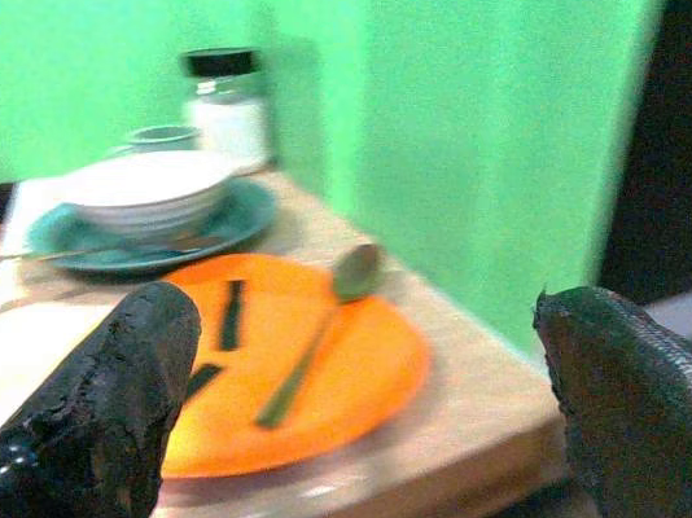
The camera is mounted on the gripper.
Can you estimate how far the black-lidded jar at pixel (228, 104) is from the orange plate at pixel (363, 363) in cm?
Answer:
Best guess: 44.4 centimetres.
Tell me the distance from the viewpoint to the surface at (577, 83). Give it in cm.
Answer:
23.8 centimetres from the camera.
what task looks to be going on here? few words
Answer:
handling dishes and utensils
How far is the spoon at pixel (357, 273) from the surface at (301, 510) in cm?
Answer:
It comes to 18.9 centimetres.
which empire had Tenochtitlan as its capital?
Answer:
Tenochtitlan was the capital of the Aztec Empire.
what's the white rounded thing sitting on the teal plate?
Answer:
It's a bowl.
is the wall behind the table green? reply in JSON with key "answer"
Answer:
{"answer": "yes"}
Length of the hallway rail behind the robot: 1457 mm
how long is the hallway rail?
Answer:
The hallway rail is 1457 mm long.
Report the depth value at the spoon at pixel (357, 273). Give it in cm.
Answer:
Roughly 39.4 centimetres.
